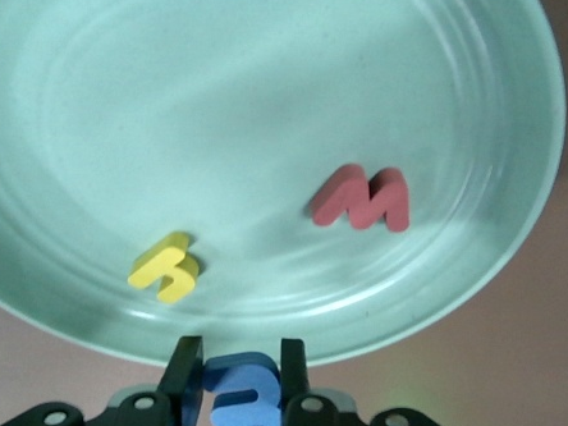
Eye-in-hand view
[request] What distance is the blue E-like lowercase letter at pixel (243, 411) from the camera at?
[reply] 15.2 cm.
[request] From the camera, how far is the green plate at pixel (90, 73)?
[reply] 14.4 cm.
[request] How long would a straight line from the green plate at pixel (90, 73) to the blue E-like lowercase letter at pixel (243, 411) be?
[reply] 11.2 cm.
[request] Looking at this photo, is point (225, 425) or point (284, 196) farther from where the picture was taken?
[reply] Point (284, 196).
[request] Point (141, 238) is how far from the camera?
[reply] 19.4 cm.
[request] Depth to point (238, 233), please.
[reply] 19.1 cm.
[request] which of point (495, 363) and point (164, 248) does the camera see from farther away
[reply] Point (495, 363).
